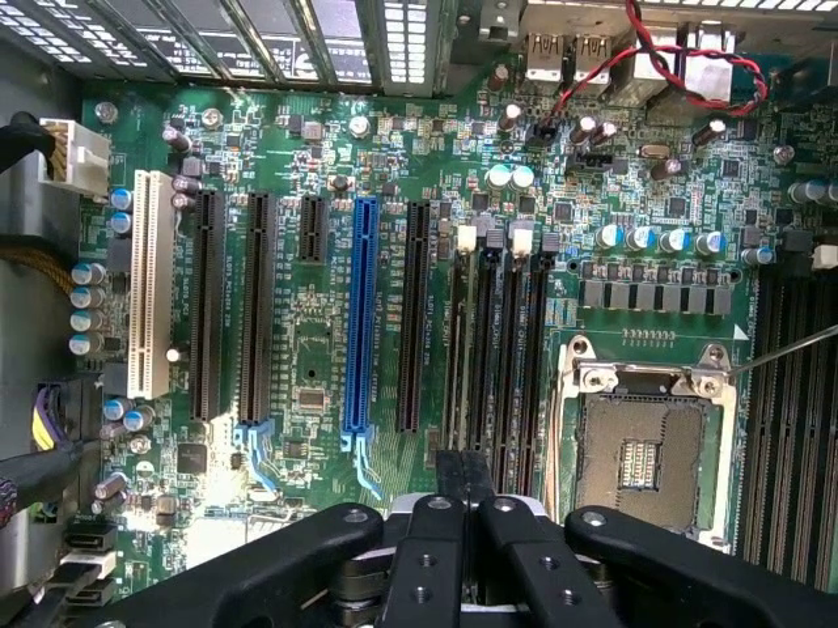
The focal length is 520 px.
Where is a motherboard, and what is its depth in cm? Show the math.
Position in the image: (354, 287)
Edge pixels: (75, 341), (756, 300)
Size in the image = √((756 − 75)² + (341 − 300)²) = 682 px
Physical size ≈ 26.8 cm
Depth = focal length × physical size ÷ size in the image = 520 × 26.8 ÷ 682 = 20.4 cm
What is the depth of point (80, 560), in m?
0.20
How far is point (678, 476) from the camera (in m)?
0.21
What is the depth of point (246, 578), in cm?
8.1
